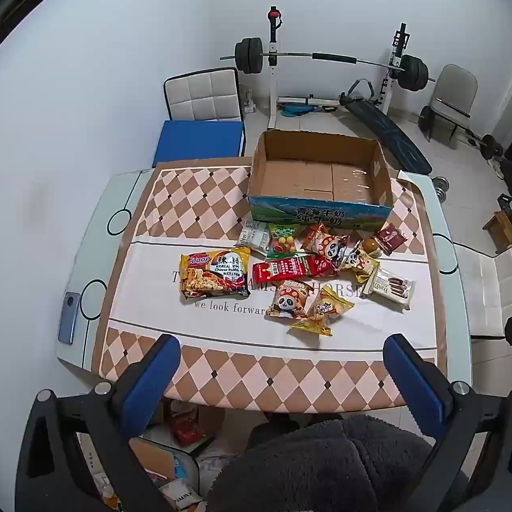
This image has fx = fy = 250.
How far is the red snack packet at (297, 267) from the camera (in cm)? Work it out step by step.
Actual size ~ 19.0 cm
Endpoints: (252, 273), (332, 264)
Apparent size = sqrt((332 - 252)**2 + (273 - 264)**2) = 81 px
Depth = focal length * actual size / apparent size = 250 * 19.0 / 81 = 58.6 cm
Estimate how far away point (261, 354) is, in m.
0.514
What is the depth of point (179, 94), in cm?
102.7
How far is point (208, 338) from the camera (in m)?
0.529
